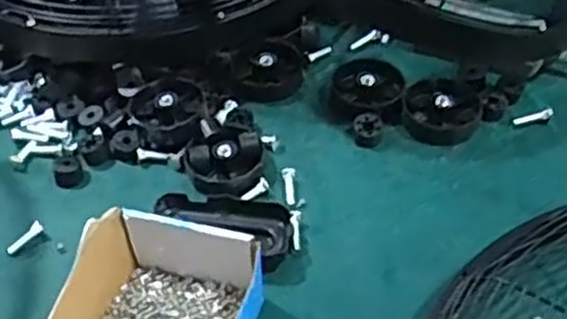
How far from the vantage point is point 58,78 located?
67.6cm

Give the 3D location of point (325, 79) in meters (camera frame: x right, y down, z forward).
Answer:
(0.039, -0.076, 0.696)

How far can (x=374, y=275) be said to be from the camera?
547 mm

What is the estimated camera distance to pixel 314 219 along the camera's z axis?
0.587 metres

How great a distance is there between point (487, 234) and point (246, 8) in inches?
11.22

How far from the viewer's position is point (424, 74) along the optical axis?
0.684 metres

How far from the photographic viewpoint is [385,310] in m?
0.519

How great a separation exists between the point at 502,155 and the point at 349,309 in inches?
8.22

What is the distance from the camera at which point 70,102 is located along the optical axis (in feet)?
2.189

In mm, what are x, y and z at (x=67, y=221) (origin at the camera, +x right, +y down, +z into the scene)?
(-177, 50, 582)

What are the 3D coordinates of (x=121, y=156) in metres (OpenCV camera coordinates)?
(-0.142, -0.002, 0.629)

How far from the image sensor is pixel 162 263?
53.5 centimetres

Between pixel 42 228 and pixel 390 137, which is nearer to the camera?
pixel 42 228

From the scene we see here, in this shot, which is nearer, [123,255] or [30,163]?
[123,255]

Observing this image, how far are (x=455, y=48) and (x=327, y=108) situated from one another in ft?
0.433

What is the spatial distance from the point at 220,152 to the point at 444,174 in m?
0.189

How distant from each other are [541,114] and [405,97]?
0.120 metres

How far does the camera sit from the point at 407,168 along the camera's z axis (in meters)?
0.625

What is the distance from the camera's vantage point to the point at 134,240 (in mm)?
534

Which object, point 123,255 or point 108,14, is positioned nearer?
point 123,255

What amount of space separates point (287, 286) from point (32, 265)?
0.198 m
